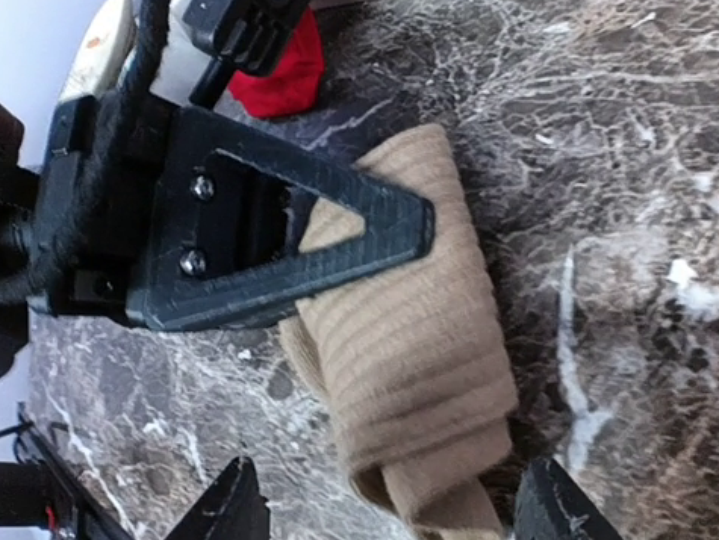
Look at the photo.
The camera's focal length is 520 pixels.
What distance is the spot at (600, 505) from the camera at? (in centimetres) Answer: 11.4 centimetres
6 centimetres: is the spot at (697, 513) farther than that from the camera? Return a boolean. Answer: true
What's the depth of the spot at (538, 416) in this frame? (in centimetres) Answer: 13.2 centimetres
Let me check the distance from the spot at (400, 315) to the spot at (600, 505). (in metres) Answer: 0.073 metres
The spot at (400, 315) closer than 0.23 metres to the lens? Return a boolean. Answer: true
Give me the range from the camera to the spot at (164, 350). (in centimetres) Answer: 28.2 centimetres
